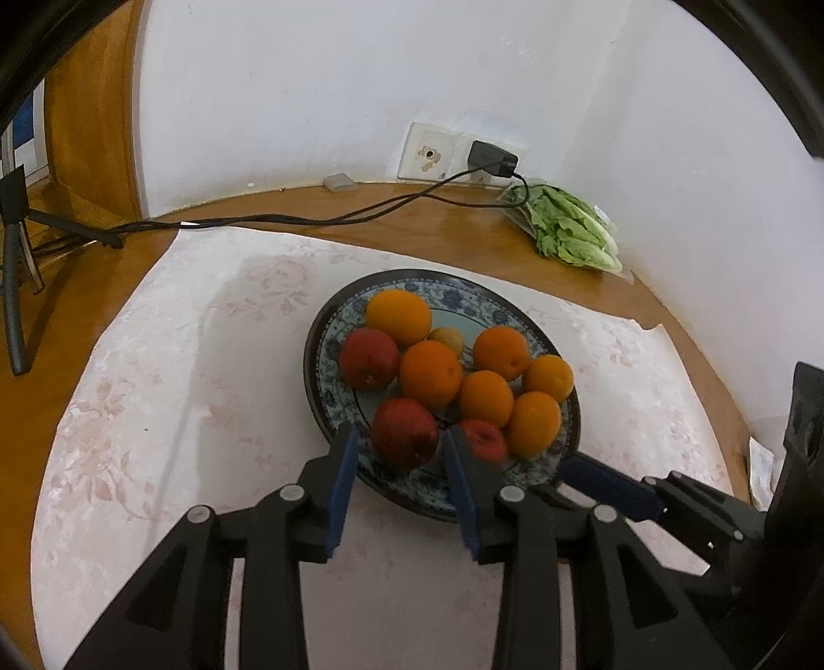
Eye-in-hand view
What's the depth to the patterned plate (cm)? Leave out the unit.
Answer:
23.4
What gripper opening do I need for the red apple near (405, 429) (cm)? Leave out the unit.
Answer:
3.2
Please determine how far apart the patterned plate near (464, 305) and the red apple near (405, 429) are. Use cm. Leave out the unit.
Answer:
13.3
